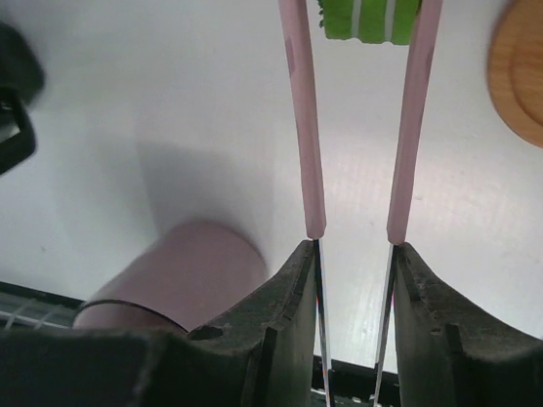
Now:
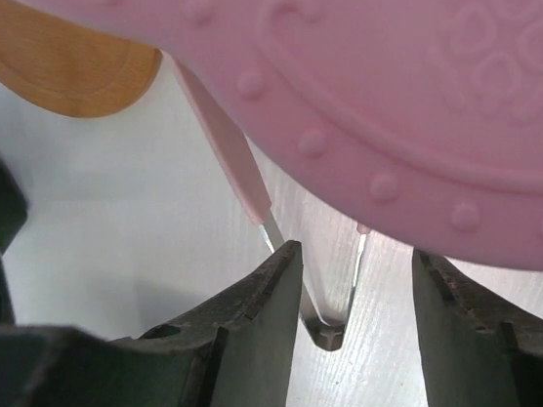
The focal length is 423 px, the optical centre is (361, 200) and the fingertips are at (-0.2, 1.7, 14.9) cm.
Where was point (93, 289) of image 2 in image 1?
[103, 154]
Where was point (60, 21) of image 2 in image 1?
out of view
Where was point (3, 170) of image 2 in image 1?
[22, 39]
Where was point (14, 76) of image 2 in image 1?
out of view
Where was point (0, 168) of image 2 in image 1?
[20, 37]
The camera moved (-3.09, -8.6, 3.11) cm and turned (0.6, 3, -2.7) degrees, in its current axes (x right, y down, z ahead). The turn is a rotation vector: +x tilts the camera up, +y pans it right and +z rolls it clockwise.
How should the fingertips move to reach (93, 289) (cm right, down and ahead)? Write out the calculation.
Match in image 1: (103, 154)
Lens distortion: small
With the camera's turn undone = (103, 154) rotated by (-0.6, -3, 2.7) degrees = (74, 144)
Parallax in y = 144 - 289 = -145 px
Pixels from centre = 144 - 200 = -56 px
Depth = (focal length * move down - pixels from centre * move ahead) / parallax = (423 * (-8.6) - (-56) * 3.11) / (-145) = (-3637.8 - (-174.16)) / (-145) = -3463.64 / (-145) = 23.9 cm
Right of the camera: about -15.4 cm
Down from the camera: about 5.1 cm
Offset = (right, down, depth) - fingertips = (-15.4, 5.1, 23.9) - (-0.2, 1.7, 14.9) = (-15.2, 3.4, 9.0) cm
Is that point where the fingertips would close? no
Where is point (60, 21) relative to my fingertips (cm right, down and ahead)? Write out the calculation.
Match in image 1: out of view, so can't triangulate
Depth: about 15.7 cm
Right of the camera: about -11.4 cm
Down from the camera: about -6.7 cm
Offset = (right, down, depth) - fingertips = (-11.4, -6.7, 15.7) - (-0.2, 1.7, 14.9) = (-11.2, -8.4, 0.8) cm
Is that point where the fingertips would close? no
